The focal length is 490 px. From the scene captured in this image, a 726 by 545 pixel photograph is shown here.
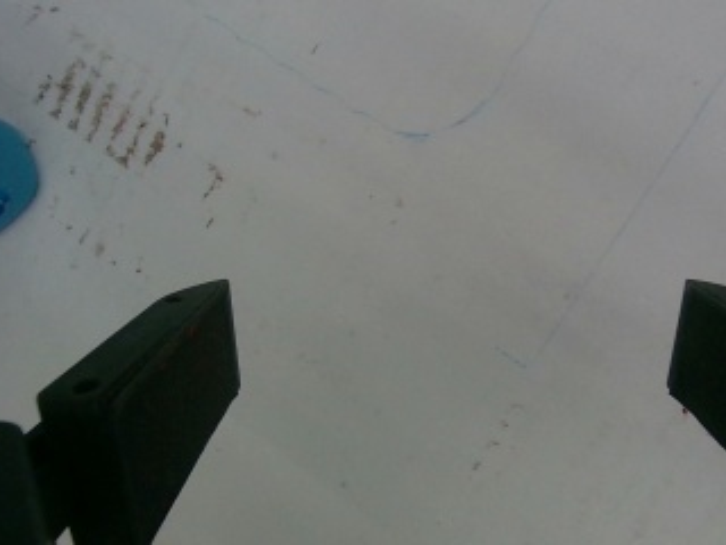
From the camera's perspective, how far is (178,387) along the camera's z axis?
78 mm

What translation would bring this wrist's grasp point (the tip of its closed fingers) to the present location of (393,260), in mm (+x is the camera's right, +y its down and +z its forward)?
(-6, -12, 96)

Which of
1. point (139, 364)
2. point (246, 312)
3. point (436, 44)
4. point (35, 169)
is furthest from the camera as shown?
point (35, 169)

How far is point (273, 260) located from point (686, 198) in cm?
17.0

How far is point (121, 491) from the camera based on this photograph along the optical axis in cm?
6.5

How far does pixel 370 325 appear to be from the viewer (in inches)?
8.24

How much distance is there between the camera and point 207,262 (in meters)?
0.23

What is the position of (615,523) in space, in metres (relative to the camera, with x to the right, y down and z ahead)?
(0.099, 0.098, 0.184)

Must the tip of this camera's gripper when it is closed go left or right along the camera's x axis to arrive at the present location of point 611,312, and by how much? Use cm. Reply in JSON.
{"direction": "right", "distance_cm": 7.8}

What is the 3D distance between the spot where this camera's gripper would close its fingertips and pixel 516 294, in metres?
0.09

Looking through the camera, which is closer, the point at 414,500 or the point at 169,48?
the point at 414,500

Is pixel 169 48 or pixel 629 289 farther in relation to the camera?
pixel 169 48

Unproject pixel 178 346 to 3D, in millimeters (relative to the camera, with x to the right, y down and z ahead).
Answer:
(-28, 11, 78)

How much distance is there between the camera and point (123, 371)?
0.07 meters

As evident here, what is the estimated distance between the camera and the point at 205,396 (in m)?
0.09

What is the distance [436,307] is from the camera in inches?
7.97

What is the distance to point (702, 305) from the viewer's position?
0.08m

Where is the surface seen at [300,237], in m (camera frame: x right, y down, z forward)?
(-0.026, -0.015, 0.217)

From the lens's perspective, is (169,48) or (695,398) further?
(169,48)

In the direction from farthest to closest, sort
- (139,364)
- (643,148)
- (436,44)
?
(436,44)
(643,148)
(139,364)

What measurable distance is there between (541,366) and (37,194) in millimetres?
246

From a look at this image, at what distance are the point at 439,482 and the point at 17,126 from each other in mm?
258

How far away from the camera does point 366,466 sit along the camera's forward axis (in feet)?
0.69

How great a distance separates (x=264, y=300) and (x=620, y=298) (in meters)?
0.15

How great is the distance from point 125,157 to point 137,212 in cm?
2.6

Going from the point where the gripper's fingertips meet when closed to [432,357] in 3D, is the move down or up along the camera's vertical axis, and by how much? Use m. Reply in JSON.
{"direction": "down", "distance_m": 0.029}

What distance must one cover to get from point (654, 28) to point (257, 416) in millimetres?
228
